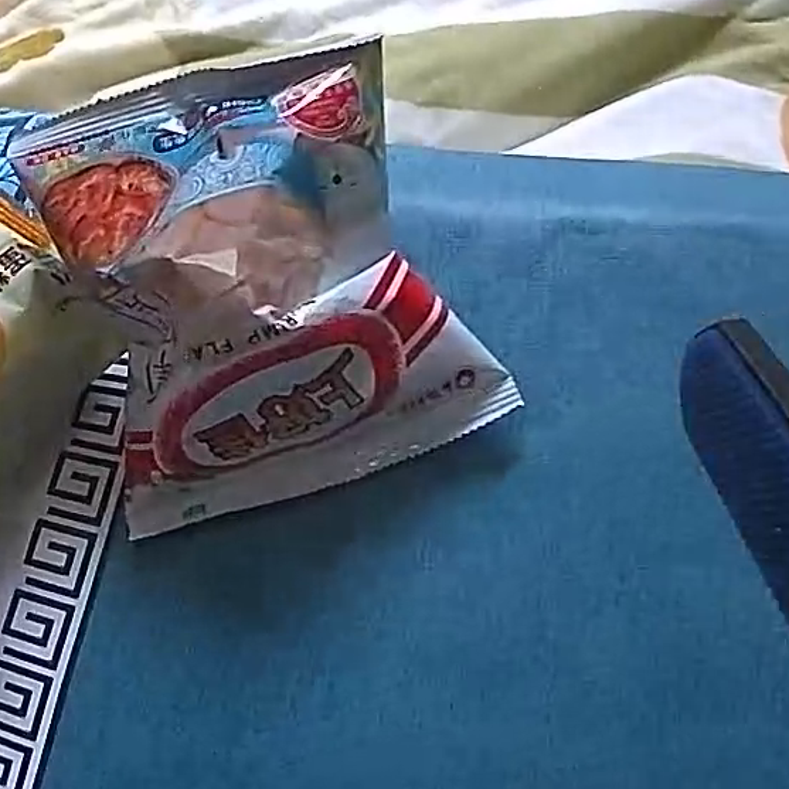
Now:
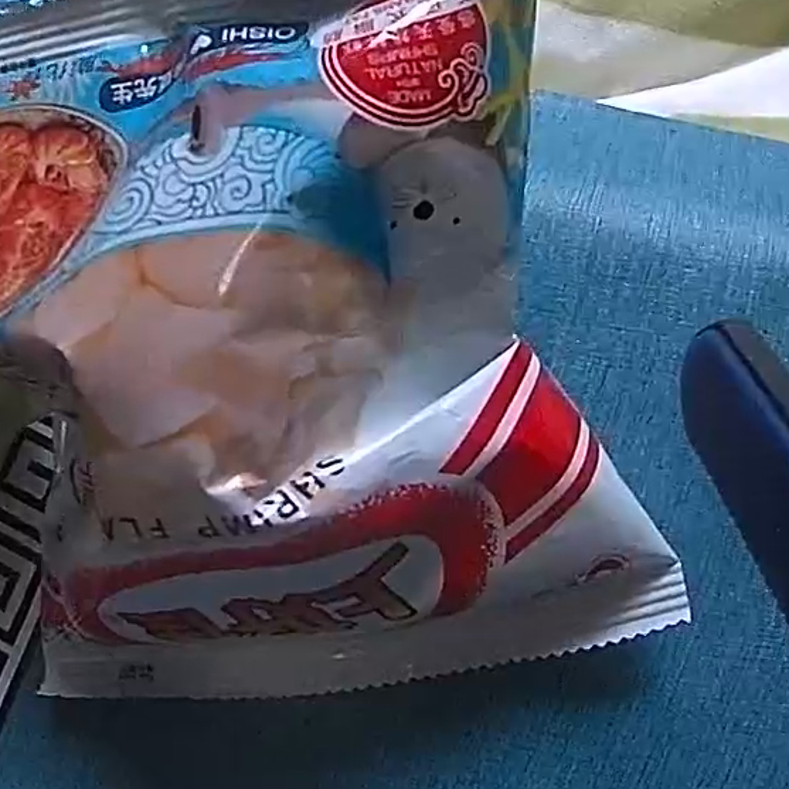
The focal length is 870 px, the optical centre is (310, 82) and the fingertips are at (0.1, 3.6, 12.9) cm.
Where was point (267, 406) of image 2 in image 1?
[273, 269]
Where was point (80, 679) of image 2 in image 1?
[155, 523]
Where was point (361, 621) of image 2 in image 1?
[334, 408]
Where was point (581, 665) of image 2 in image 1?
[466, 445]
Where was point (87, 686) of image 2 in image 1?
[161, 525]
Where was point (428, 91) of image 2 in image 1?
[332, 119]
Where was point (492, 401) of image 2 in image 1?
[384, 276]
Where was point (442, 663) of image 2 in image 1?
[384, 457]
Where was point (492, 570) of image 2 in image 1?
[400, 373]
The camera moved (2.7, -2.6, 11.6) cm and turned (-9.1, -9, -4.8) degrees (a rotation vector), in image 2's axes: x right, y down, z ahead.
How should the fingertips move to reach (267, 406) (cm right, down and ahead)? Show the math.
In image 1: (273, 269)
Lens distortion: noticeable, but triangulation still works here
With the camera's turn undone = (273, 269) rotated by (9.1, 9, 4.8) degrees = (400, 130)
Parallax in y = 130 - 406 = -276 px
Pixels from centre = 130 - 82 = 48 px
Depth = (focal length * move down - pixels from centre * move ahead) / parallax = (870 * (-2.6) - 48 * 11.6) / (-276) = (-2262 - 556.8) / (-276) = -2818.8 / (-276) = 10.2 cm
Right of the camera: about -0.5 cm
Down from the camera: about 4.0 cm
From the fingertips = (right, down, depth) - fingertips = (-0.5, 4.0, 10.2) - (0.1, 3.6, 12.9) = (-0.6, 0.4, -2.7) cm
Between the fingers? maybe
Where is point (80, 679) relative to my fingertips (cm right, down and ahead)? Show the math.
In image 1: (155, 523)
Lens distortion: too large to triangulate
Estimated depth: about 12.9 cm
Right of the camera: about -4.3 cm
Down from the camera: about 11.0 cm
From the fingertips = (right, down, depth) - fingertips = (-4.3, 11.0, 12.9) - (0.1, 3.6, 12.9) = (-4.4, 7.4, 0.0) cm
Between the fingers? no
